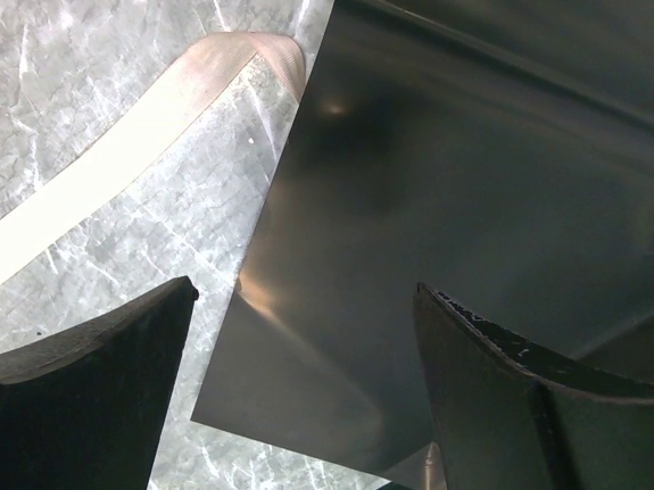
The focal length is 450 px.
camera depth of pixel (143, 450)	111 millimetres.
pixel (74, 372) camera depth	79 millimetres.
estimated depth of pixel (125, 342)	99 millimetres.
